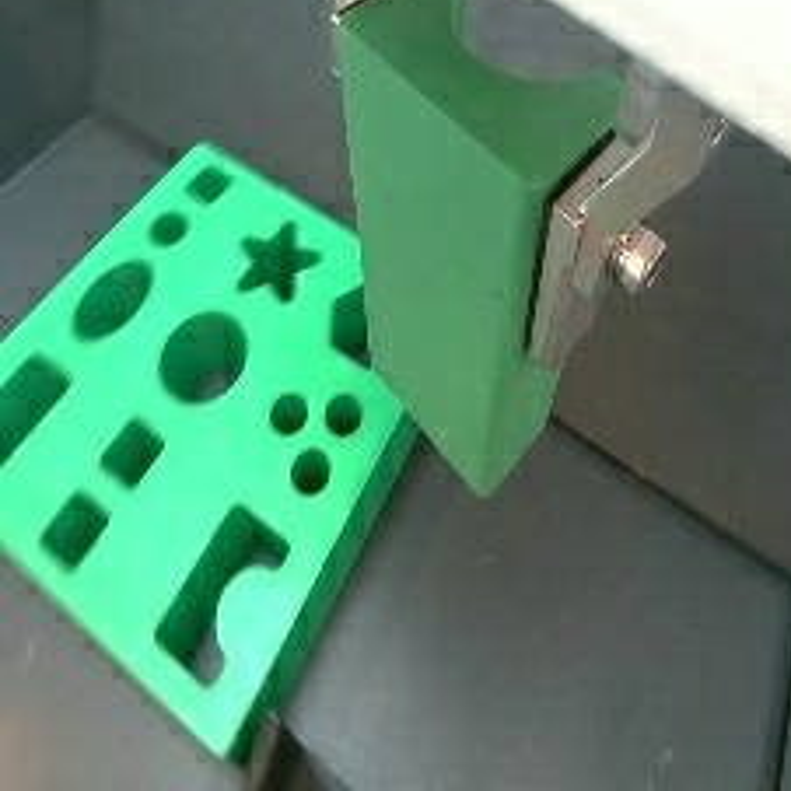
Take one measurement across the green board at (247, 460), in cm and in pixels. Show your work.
Actual span: about 23.0 cm
Endpoints: (63, 285), (352, 561)
Apparent span = sqrt((352 - 63)^2 + (561 - 285)^2) = 400 px
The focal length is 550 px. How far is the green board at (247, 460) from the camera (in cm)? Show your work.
Distance from the camera = focal length * actual span / apparent span = 550 * 23.0 / 400 = 31.6 cm
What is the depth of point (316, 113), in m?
0.415
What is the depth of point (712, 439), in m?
0.336
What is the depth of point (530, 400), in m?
0.165
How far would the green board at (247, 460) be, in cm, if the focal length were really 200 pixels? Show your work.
Distance from the camera = focal length * actual span / apparent span = 200 * 23.0 / 400 = 11.5 cm
